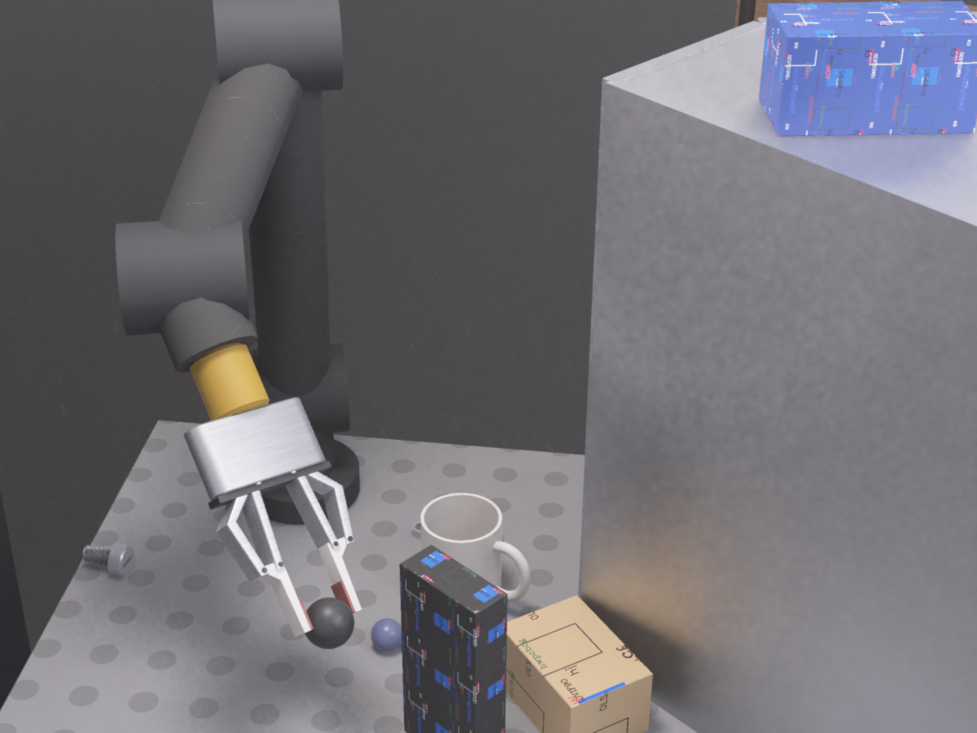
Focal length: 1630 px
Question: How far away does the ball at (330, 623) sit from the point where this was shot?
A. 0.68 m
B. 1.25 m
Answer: B

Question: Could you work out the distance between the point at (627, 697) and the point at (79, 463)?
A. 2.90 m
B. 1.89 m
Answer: B

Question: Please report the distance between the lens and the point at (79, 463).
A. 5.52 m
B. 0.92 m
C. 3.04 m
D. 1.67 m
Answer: C

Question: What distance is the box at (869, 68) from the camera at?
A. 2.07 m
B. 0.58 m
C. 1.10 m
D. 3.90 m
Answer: C

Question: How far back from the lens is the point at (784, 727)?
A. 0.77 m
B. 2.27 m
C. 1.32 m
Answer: C

